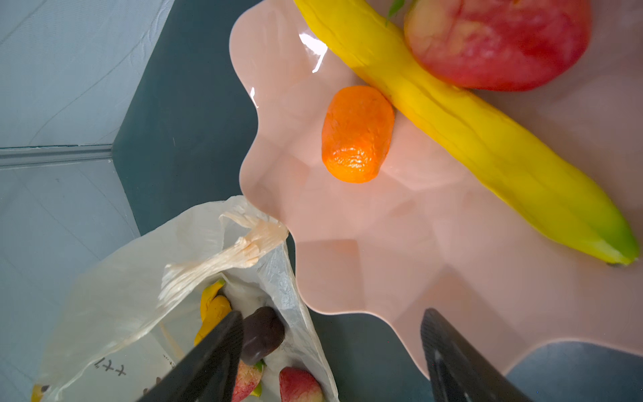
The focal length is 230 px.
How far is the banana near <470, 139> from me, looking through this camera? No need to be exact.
Depth: 0.12 metres.
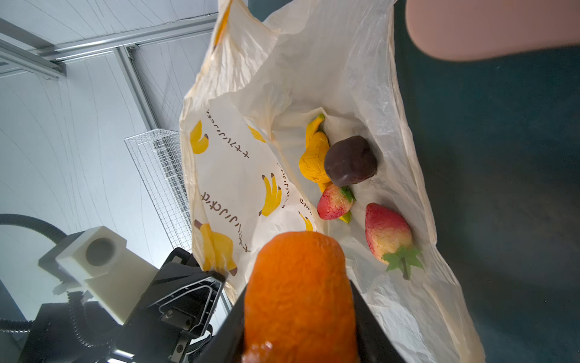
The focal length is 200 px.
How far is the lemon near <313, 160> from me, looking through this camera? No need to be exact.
Depth: 0.34 metres.
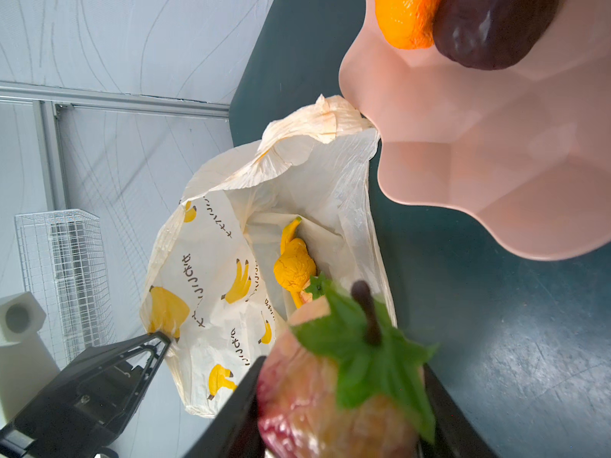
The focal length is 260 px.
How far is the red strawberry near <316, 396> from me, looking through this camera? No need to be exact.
Depth: 0.06 metres.
